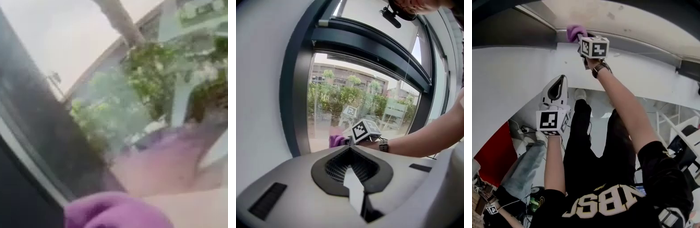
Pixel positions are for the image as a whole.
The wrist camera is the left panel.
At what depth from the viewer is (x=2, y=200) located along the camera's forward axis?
0.17 m

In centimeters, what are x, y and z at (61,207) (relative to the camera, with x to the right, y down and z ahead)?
(-8.0, 12.7, 20.8)

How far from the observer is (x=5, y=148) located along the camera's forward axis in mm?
198

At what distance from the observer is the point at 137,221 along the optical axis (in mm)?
79

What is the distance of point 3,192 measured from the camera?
0.17m

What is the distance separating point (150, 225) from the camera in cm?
7.7

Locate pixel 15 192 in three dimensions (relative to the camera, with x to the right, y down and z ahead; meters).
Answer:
(-0.129, 0.090, 0.183)

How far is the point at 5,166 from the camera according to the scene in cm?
19.0

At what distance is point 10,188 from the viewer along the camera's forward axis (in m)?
0.18

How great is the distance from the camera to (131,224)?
78mm

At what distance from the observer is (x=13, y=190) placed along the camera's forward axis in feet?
0.60

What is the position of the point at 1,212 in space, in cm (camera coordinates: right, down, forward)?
(-14.3, 10.6, 16.1)

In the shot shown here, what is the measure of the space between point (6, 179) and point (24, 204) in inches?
1.52
